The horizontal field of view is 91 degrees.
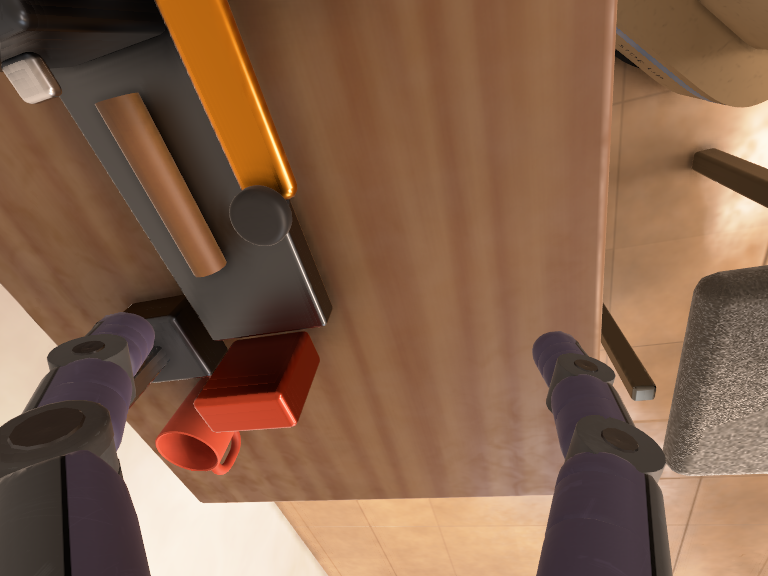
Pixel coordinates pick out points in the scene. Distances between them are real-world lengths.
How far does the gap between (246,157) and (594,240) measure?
10.41 inches

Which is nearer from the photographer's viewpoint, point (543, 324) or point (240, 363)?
point (240, 363)

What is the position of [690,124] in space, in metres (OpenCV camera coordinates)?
(0.746, -0.398, 0.925)

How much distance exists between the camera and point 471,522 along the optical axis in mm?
2049

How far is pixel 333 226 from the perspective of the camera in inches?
12.68

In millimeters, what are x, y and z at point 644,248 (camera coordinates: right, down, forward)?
(760, -115, 1108)

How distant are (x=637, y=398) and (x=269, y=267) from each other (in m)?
0.930

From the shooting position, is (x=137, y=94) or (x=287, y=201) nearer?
(x=287, y=201)

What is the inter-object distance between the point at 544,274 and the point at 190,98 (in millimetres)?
295

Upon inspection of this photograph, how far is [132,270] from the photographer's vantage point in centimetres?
37.3

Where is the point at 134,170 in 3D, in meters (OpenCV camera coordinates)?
(-0.165, -0.078, 0.251)

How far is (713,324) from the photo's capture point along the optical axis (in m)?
0.671

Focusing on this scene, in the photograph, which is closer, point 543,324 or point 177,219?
point 177,219

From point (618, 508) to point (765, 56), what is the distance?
39.40 inches

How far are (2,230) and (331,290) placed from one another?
322 mm

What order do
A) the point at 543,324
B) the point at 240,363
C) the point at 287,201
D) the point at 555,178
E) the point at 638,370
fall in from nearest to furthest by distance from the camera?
the point at 287,201
the point at 555,178
the point at 240,363
the point at 543,324
the point at 638,370

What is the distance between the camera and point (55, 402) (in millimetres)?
81

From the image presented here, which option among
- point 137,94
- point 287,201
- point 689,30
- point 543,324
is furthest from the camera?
point 689,30

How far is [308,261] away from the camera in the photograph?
0.320m

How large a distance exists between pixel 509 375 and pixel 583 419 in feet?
1.042

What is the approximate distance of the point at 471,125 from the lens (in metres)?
0.267

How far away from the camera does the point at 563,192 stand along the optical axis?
28.5 centimetres

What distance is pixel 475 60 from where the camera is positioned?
24.6cm
